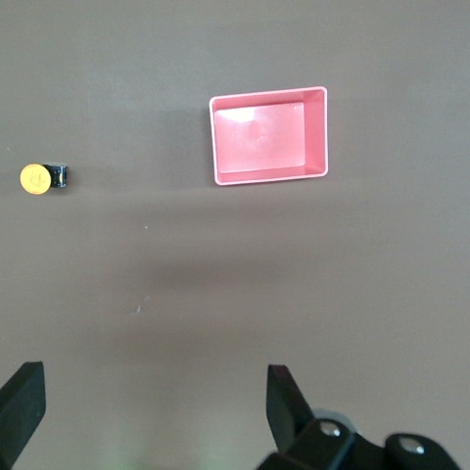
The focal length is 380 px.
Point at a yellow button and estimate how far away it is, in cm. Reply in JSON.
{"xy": [35, 178], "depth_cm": 47.8}
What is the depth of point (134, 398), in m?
0.64
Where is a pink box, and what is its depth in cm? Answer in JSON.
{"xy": [270, 134], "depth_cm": 53.5}
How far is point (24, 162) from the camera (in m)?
0.55
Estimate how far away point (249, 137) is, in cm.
53.6
